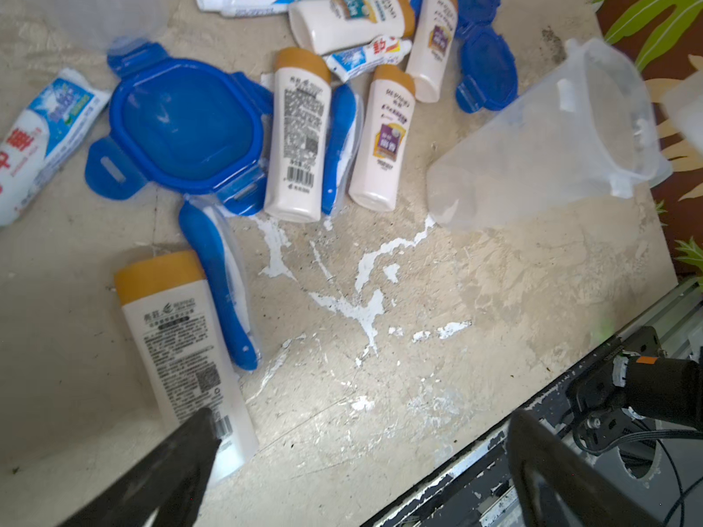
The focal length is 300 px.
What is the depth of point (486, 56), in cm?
33.0
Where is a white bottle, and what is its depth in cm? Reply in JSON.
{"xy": [374, 187], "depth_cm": 22.5}
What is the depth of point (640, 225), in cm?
44.7
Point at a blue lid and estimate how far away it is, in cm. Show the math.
Pixel: (488, 88)
Edges: (486, 26), (486, 108)
Apparent span = 108 − 26 = 82 px
Real span ≈ 9.1 cm
Depth = focal length × real span ÷ apparent span = 300 × 9.1 ÷ 82 = 33.3 cm
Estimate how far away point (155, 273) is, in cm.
16.1
